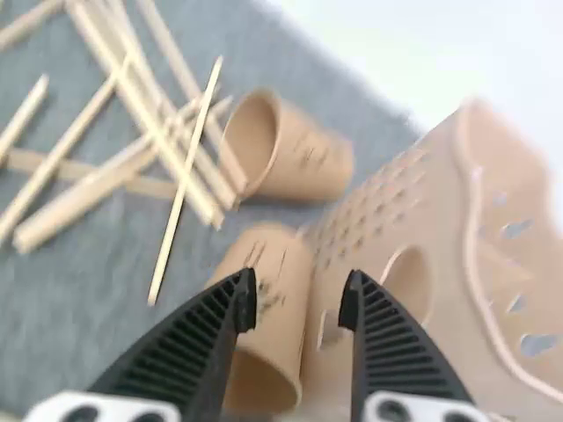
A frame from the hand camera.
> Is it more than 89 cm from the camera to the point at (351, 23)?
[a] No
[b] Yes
[a]
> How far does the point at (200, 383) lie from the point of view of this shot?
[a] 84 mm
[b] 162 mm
[a]
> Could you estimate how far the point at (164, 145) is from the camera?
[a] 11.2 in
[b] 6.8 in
[a]
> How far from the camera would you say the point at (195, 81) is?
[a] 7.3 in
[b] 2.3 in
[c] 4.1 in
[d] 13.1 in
[d]
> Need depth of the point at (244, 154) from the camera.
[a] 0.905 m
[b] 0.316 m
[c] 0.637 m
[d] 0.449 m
[b]
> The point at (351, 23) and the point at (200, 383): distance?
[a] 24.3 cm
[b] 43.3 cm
[b]
